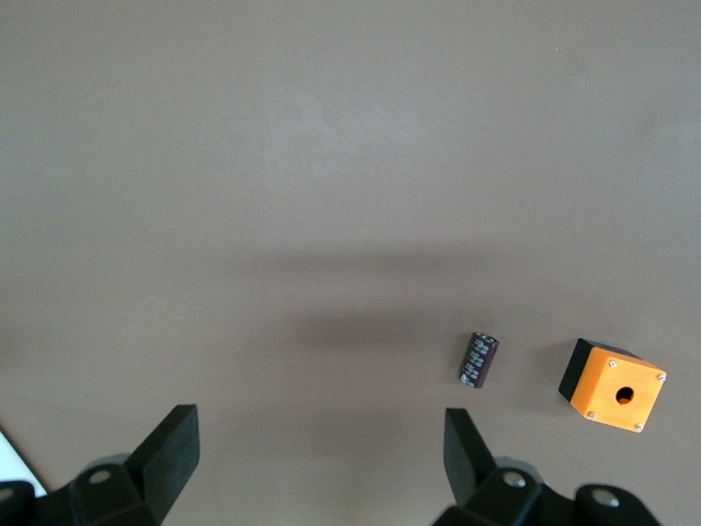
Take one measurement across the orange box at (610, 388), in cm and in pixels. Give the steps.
Real span ≈ 8.5 cm
Edges: (597, 422), (624, 353)
Span in pixels = sqrt((624 - 597)^2 + (422 - 353)^2) = 74 px
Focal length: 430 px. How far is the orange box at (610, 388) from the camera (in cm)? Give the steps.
Depth = focal length * real span / span in pixels = 430 * 8.5 / 74 = 49.4 cm
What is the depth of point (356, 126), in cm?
47.8
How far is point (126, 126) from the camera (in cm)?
47.7
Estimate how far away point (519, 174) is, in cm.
48.8
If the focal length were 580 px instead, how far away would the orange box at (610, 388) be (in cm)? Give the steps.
Depth = focal length * real span / span in pixels = 580 * 8.5 / 74 = 66.6 cm
